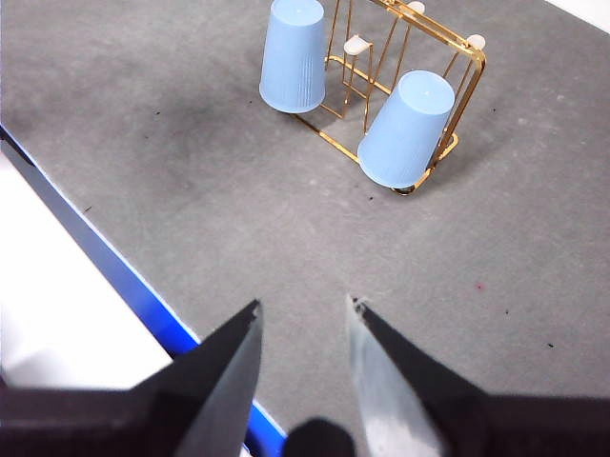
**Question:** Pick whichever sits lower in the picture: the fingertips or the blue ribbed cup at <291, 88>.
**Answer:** the fingertips

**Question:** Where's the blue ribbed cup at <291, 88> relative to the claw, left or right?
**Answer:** left

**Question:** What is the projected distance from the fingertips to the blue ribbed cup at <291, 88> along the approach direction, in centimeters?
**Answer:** 40.6

